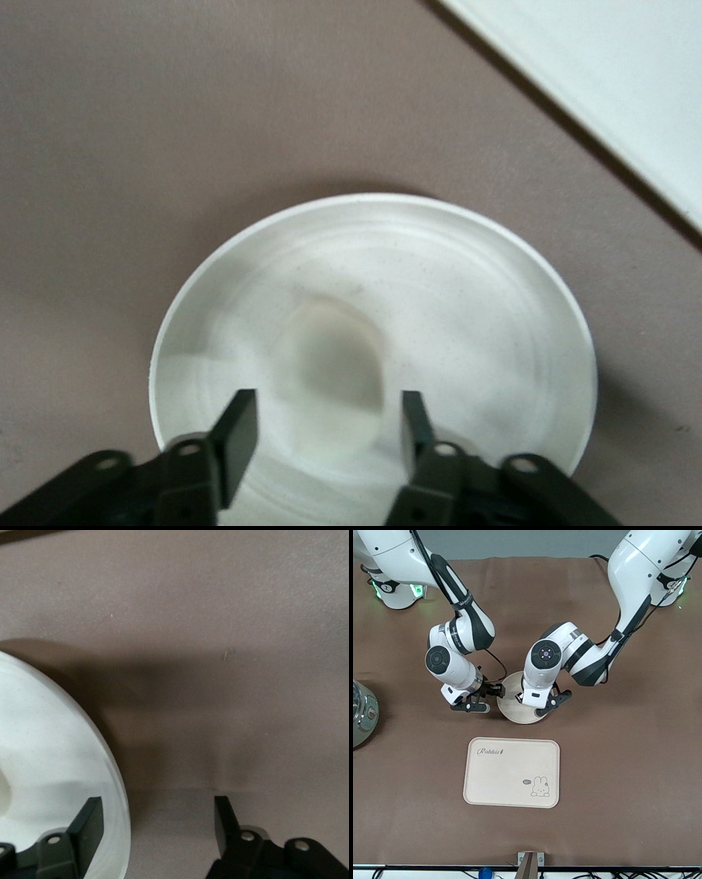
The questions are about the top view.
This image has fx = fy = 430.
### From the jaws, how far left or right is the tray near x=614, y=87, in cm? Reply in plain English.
To line the gripper up with the tray near x=614, y=87, it needs to move 11.3 centimetres right.

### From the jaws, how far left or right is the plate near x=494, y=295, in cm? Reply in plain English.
To line the gripper up with the plate near x=494, y=295, it needs to move 7.0 centimetres right.

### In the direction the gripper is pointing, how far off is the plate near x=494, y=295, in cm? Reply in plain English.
Depth-wise, along the approach, the plate near x=494, y=295 lies in front of the fingers by 2.2 centimetres.

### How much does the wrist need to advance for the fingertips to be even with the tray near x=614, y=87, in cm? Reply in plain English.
Measured along the approach axis, the fingertips are short of the tray near x=614, y=87 by 1.3 centimetres.

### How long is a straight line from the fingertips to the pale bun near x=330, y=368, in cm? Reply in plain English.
The straight-line distance between the gripper tips and the pale bun near x=330, y=368 is 3.7 centimetres.

